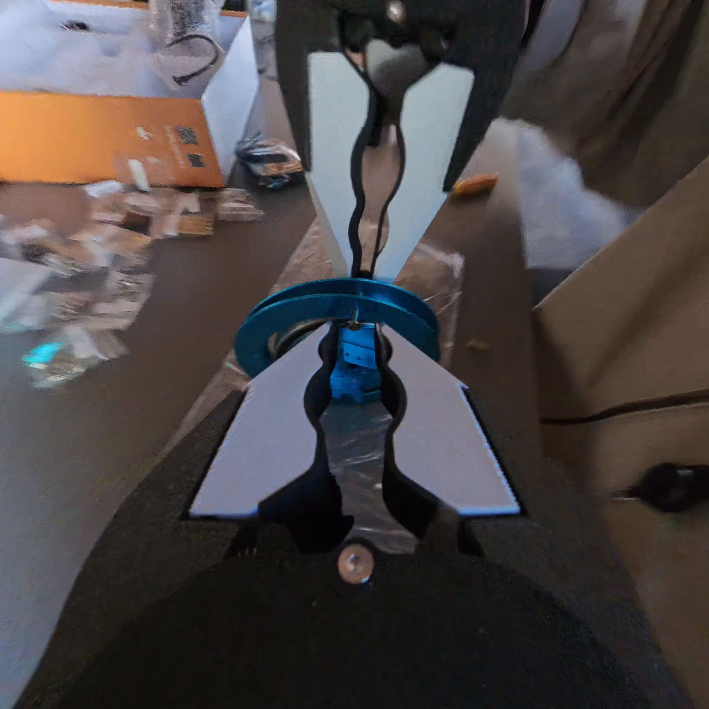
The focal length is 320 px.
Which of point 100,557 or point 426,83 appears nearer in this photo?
point 100,557

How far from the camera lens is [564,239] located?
1.516 metres

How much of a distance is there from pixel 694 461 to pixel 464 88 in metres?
0.242

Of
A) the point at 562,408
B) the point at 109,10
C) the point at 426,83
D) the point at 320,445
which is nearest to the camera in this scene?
the point at 320,445

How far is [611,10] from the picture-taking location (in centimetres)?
20.2

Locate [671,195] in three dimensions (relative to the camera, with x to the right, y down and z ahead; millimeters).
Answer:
(237, -119, 236)

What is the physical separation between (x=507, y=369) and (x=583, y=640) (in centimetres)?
25.5

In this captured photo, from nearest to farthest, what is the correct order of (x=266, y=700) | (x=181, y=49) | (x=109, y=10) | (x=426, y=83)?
(x=266, y=700) → (x=426, y=83) → (x=181, y=49) → (x=109, y=10)

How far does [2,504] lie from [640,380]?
427 millimetres

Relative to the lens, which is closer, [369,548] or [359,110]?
[369,548]

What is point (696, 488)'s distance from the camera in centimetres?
17.8

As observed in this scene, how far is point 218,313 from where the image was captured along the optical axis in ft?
0.934

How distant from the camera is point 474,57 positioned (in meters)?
0.117

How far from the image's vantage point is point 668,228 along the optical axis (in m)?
0.235

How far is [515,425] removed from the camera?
0.816ft

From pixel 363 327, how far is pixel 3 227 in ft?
1.311

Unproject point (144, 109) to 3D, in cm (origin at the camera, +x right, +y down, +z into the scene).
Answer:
(-20.1, -23.5, 31.4)

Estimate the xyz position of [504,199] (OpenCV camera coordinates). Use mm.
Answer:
(198, -203, 419)

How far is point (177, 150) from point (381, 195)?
0.751ft

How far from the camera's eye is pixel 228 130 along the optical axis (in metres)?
0.397

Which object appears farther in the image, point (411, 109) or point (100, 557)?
point (411, 109)

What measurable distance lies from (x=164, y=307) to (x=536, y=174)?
81.48 inches

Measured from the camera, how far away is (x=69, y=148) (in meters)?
0.339
